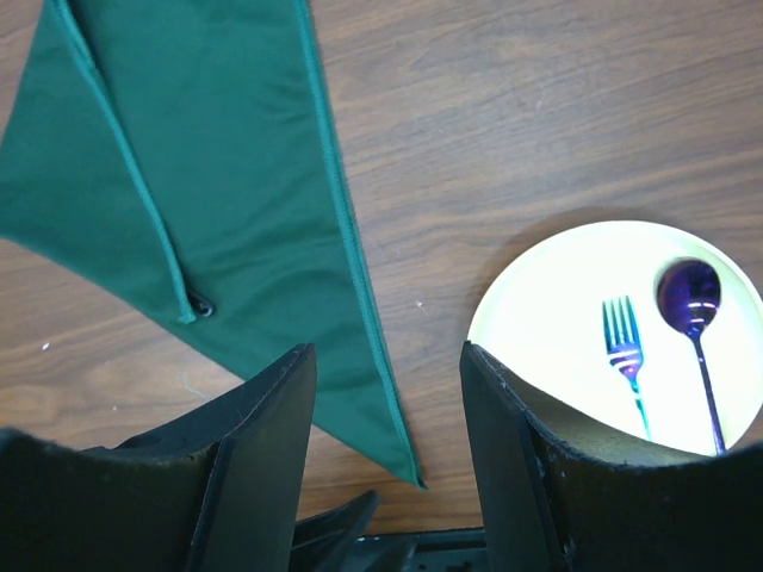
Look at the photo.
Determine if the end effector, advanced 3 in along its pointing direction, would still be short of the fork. yes
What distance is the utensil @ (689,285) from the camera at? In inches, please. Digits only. 12.1
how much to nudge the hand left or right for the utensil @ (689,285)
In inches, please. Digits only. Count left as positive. -7.8
